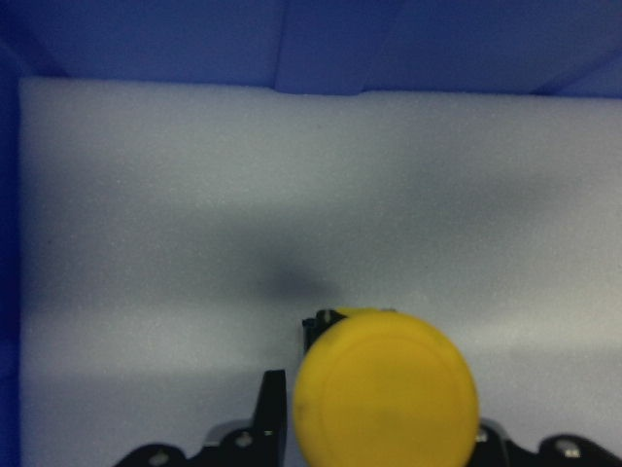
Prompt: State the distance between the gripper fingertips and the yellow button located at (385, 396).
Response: 54mm

